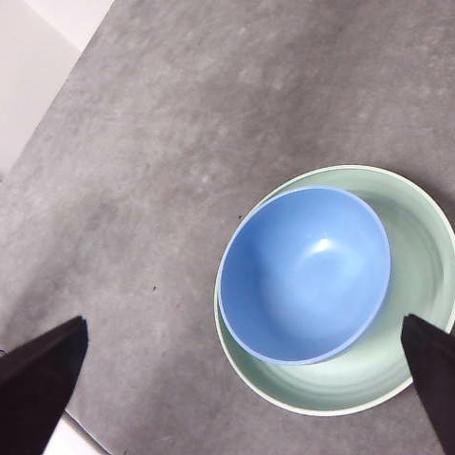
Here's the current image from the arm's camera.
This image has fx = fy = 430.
> how much further does the gripper need to advance to be level with the bowl at pixel (305, 267)
Answer in mm.
225 millimetres
> How far left or right should I steer the arm to line up with the bowl at pixel (305, 267) (mm)?
52 millimetres to the right
